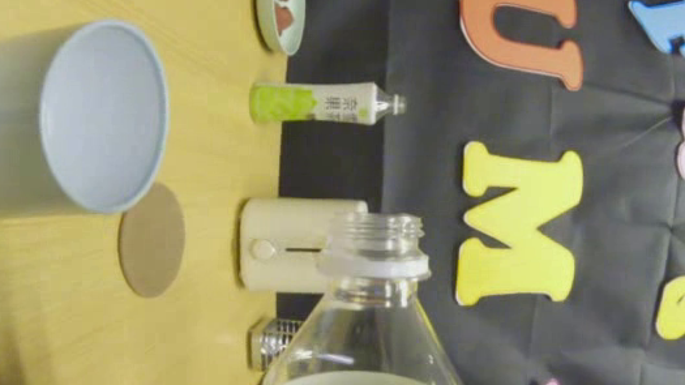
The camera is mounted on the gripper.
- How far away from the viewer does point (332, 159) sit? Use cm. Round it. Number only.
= 79
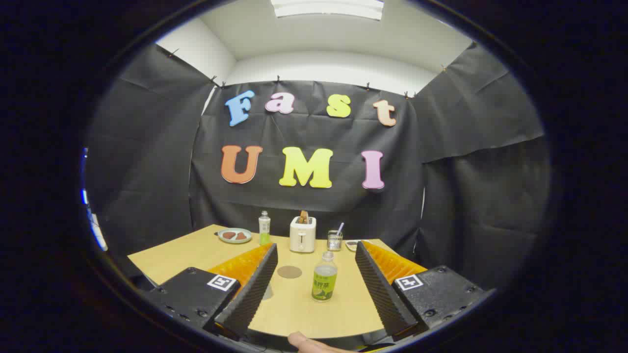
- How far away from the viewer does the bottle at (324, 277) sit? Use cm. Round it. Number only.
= 30
